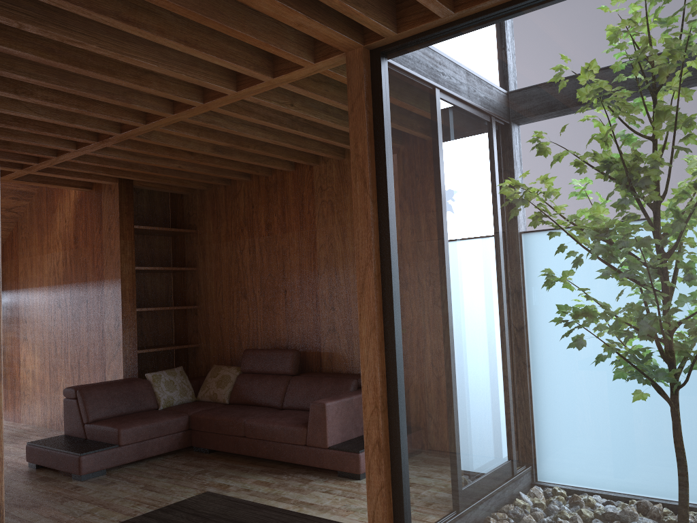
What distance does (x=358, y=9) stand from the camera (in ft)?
7.95

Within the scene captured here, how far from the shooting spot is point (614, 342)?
216 cm

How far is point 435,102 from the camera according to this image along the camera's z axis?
8.60 ft

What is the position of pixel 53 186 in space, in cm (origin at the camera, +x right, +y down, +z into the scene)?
(-276, -71, 546)

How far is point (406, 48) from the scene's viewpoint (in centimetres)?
272

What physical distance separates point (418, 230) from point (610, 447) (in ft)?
3.75

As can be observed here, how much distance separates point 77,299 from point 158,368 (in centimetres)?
102

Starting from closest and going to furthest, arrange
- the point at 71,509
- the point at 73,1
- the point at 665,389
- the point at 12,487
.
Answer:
the point at 665,389 < the point at 73,1 < the point at 71,509 < the point at 12,487

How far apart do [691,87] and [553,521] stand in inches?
64.3

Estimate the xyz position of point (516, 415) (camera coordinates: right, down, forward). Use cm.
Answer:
(62, 59, 237)

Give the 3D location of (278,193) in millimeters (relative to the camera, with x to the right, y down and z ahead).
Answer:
(-710, -640, 5377)

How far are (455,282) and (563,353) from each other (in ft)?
1.73

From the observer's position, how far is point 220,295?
5822 mm

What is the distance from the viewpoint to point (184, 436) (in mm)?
4772

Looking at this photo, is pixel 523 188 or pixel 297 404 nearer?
pixel 523 188

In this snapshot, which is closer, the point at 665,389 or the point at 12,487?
the point at 665,389

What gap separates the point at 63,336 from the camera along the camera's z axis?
594 centimetres

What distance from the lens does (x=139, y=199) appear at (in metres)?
6.04

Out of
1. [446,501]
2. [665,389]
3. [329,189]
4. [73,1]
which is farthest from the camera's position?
[329,189]

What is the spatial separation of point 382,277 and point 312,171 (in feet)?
8.51

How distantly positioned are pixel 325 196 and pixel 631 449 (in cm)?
340

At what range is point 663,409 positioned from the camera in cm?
206
